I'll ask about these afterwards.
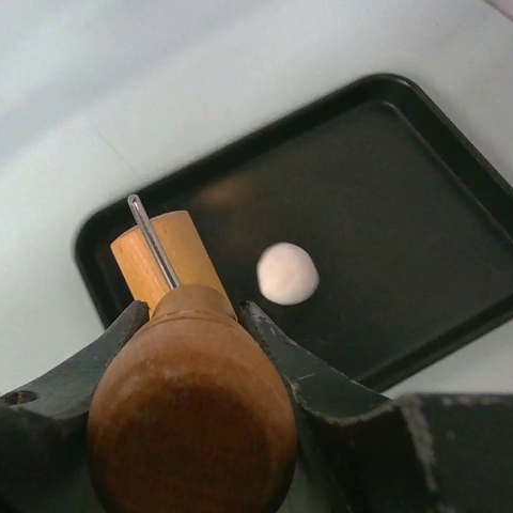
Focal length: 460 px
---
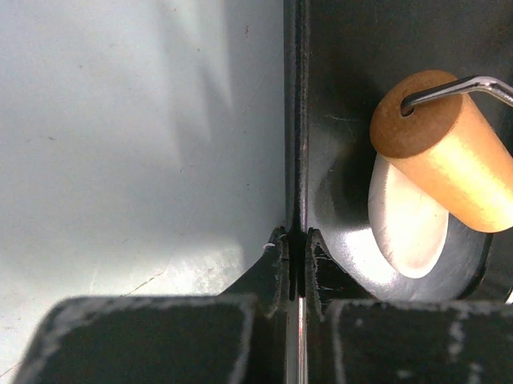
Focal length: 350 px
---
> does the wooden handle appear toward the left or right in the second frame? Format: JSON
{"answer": "right"}
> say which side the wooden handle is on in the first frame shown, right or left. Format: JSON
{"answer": "left"}
